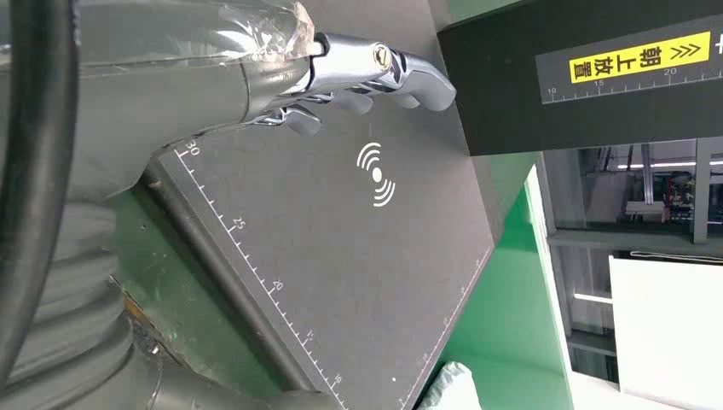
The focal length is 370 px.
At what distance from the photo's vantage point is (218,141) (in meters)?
0.17

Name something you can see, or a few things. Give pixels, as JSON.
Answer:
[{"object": "glazed partition", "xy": [636, 184]}]
